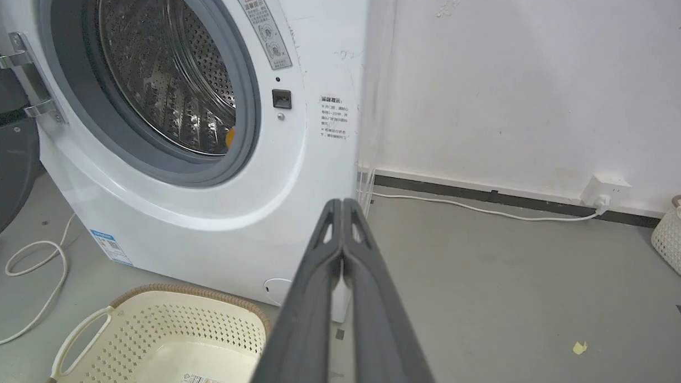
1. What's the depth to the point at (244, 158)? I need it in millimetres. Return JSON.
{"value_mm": 406}
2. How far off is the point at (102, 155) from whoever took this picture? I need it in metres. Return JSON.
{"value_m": 0.483}
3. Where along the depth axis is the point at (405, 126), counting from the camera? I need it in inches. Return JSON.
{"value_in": 33.8}
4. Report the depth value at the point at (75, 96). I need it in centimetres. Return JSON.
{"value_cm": 43.1}
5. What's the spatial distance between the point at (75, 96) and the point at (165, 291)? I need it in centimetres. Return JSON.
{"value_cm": 35.3}
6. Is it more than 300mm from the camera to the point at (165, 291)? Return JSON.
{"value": true}
